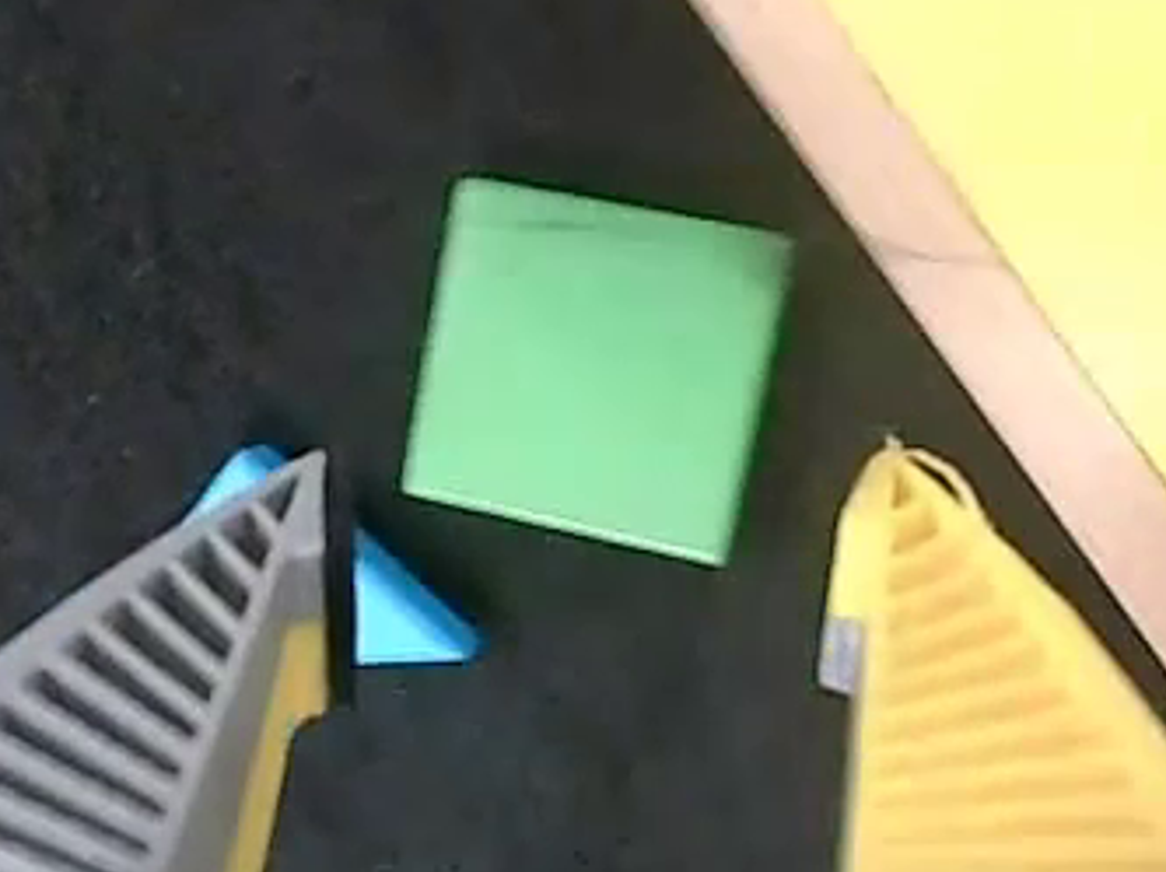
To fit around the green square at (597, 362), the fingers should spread 36 millimetres.
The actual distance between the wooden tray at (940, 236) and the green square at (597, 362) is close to 37 millimetres.
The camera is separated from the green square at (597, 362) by 166 millimetres.
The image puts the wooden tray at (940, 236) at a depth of 160 millimetres.
